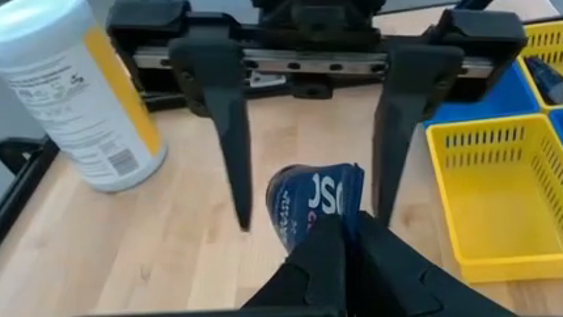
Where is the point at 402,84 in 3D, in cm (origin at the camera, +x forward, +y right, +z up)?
(17.6, 5.2, 3.1)

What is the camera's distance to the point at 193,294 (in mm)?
402

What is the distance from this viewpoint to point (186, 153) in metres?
0.54

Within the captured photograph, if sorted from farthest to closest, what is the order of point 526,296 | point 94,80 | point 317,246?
point 94,80 > point 526,296 > point 317,246

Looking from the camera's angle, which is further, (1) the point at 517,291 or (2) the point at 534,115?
(2) the point at 534,115

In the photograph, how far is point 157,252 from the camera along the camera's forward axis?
44.6 centimetres

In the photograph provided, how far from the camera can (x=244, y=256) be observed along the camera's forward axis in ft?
1.37

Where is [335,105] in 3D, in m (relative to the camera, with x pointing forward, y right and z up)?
(0.546, 0.071, 0.069)

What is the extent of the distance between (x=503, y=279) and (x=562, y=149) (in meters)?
0.12

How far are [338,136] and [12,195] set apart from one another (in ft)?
1.33

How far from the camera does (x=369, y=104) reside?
53.2 cm

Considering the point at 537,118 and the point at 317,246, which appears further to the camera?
the point at 537,118

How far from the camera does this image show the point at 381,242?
84mm

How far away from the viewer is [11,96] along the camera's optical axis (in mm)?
2554

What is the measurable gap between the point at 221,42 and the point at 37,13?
31.2cm

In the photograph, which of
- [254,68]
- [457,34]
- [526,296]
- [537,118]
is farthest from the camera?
[537,118]

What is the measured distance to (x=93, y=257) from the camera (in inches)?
18.11

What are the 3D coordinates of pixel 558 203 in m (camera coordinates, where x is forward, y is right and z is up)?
(0.355, 0.242, -0.039)

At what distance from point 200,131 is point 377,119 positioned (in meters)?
0.41

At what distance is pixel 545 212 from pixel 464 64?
253 millimetres

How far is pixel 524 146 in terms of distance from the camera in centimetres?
39.9

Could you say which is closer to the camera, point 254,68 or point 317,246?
point 317,246

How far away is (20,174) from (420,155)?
19.70 inches
